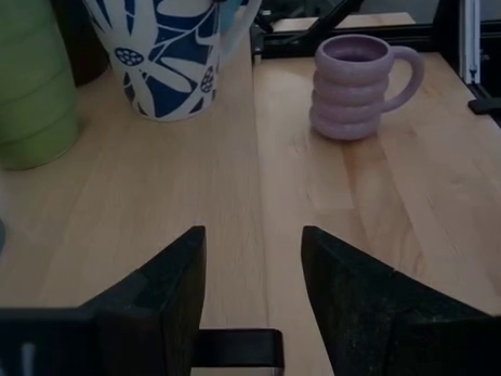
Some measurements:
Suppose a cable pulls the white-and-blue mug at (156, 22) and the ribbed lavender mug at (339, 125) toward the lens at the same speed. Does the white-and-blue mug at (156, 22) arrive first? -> yes
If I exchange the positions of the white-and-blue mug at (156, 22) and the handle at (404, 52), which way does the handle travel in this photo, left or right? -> left
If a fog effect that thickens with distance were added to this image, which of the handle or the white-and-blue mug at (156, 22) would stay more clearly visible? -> the white-and-blue mug
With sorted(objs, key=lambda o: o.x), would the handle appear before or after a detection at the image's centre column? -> after
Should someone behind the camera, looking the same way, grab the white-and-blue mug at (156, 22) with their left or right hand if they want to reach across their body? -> right
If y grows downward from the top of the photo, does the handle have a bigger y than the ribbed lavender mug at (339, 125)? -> no
